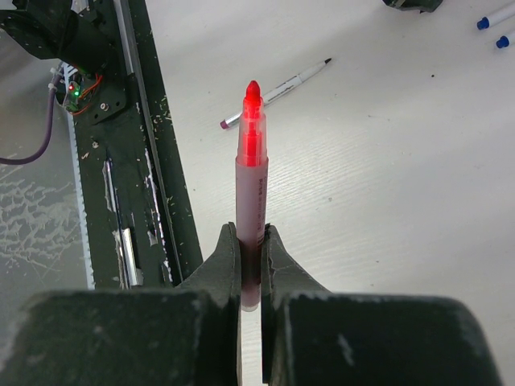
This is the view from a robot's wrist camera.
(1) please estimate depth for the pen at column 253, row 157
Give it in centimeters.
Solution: 9.7cm.
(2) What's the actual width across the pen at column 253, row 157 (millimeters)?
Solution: 10mm.
